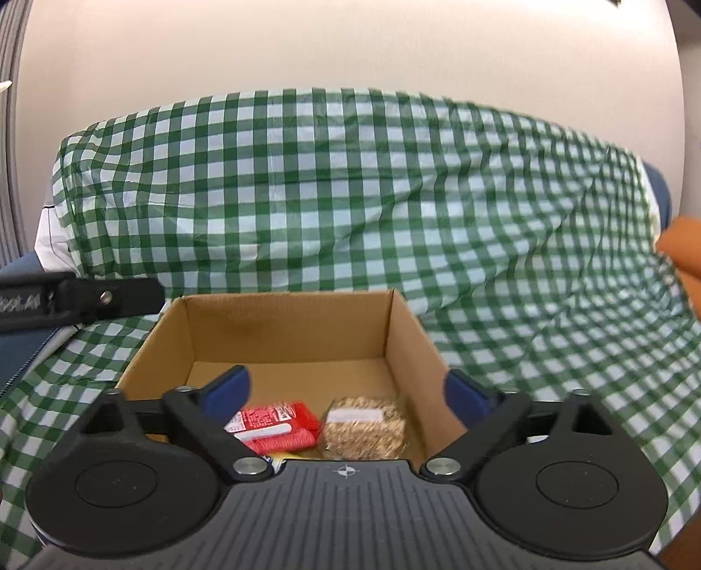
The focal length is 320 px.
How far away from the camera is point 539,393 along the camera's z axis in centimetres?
40.4

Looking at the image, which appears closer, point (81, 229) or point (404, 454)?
point (404, 454)

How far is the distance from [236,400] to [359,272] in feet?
1.685

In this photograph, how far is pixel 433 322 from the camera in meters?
0.576

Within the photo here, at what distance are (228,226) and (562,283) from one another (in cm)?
74.8

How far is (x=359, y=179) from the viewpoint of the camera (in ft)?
2.029

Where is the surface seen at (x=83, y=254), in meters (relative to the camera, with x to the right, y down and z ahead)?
(-0.535, -0.081, 0.510)

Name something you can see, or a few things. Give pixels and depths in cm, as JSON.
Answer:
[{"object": "grain bar", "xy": [364, 423], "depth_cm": 30.0}, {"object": "green-and-white checked cloth", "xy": [394, 197], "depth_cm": 62.7}, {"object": "packet", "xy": [276, 423], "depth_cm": 30.6}, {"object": "cardboard box", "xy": [289, 325], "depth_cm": 41.0}]

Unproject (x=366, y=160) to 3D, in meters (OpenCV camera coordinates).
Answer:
(0.042, -0.264, 0.615)

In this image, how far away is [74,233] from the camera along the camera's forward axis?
487 millimetres

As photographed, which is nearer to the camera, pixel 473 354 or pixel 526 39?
pixel 473 354

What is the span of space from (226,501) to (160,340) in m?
0.323

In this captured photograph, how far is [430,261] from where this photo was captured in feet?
2.019

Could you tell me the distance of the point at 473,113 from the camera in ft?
2.095

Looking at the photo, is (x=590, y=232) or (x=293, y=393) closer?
(x=293, y=393)

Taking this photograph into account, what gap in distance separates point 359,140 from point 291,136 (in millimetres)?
135

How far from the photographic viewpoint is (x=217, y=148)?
0.574 m

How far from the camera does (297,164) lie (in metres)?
0.600
